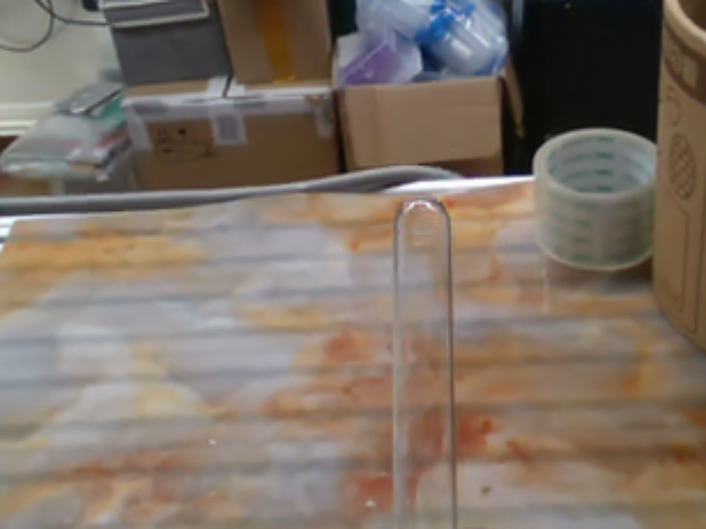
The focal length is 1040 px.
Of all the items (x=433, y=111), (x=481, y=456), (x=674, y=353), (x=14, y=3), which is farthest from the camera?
(x=14, y=3)

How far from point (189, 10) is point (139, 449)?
1610mm

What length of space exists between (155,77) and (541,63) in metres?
0.80

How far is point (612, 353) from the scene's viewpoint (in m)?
0.66

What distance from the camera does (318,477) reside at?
0.61 metres

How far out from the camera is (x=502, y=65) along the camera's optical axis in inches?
80.49

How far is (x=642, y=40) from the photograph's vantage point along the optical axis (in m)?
2.09

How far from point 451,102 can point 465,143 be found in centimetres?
8.8

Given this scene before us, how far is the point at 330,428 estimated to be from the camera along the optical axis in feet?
2.09

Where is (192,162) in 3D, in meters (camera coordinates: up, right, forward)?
(0.212, -0.331, 2.188)

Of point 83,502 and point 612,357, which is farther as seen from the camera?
point 612,357

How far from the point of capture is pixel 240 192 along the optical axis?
0.86 meters

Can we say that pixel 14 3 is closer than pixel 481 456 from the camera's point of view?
No

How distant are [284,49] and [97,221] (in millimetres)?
1365

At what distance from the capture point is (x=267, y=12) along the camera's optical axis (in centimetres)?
209.9

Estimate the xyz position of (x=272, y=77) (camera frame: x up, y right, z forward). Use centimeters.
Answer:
(39.0, -16.6, 218.3)

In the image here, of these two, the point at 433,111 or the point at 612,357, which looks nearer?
the point at 612,357

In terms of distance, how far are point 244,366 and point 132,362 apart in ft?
0.25

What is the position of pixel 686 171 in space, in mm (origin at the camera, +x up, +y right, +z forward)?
(54, 193, 590)

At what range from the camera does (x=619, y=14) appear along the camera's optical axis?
2.08m

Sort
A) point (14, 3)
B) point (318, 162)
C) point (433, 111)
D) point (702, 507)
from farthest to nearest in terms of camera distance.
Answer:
point (14, 3)
point (318, 162)
point (433, 111)
point (702, 507)

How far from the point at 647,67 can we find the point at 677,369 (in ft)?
5.26

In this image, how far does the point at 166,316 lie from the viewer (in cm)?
74.0
